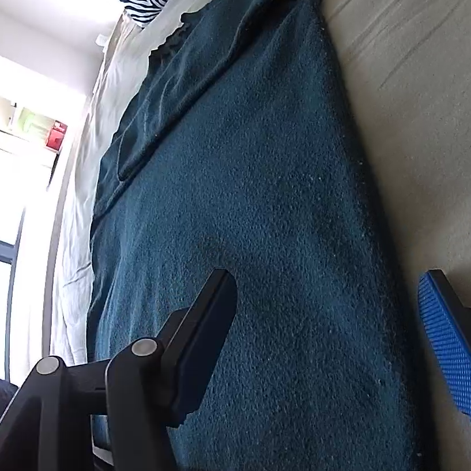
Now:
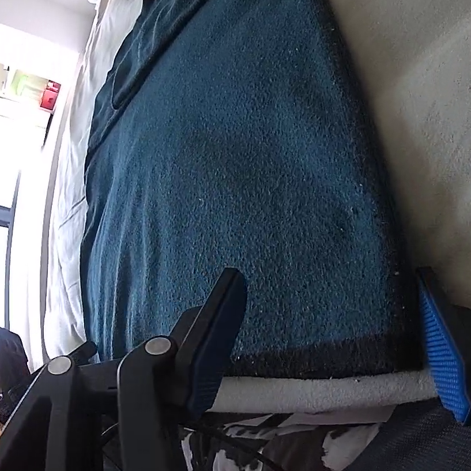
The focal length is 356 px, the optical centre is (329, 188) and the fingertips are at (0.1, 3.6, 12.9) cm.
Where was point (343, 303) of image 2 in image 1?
[366, 464]
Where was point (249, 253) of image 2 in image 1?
[272, 392]
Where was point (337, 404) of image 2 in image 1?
out of view
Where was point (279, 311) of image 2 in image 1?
[304, 452]
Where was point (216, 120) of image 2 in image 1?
[230, 232]
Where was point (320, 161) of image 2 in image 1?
[348, 320]
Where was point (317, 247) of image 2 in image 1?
[343, 405]
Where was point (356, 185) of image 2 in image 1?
[385, 361]
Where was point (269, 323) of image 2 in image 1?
[294, 460]
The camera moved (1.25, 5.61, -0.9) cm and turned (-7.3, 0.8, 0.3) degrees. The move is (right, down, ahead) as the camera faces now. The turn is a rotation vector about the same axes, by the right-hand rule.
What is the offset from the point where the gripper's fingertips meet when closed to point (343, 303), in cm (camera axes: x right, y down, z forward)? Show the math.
In image 1: (366, 464)
Lens distortion: too large to triangulate
Depth ≈ 14.7 cm
Right of the camera ≈ 0.6 cm
Down from the camera ≈ 4.9 cm
From the fingertips = (right, down, depth) - fingertips = (0.6, 4.9, 14.7) - (0.1, 3.6, 12.9) = (0.5, 1.3, 1.8) cm
If I closed now, would that point be between the fingertips? maybe
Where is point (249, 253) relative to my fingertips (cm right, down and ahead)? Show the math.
In image 1: (272, 392)
Lens distortion: too large to triangulate
Depth ≈ 20.0 cm
Right of the camera = (x - centre x) · depth / focal length = (249 - 329) · 20.0 / 356 = -4.5 cm
Down from the camera = (y - centre y) · depth / focal length = (253 - 188) · 20.0 / 356 = 3.7 cm
From the fingertips = (right, down, depth) - fingertips = (-4.5, 3.7, 20.0) - (0.1, 3.6, 12.9) = (-4.6, 0.1, 7.1) cm
If I closed now, would that point be between the fingertips? no
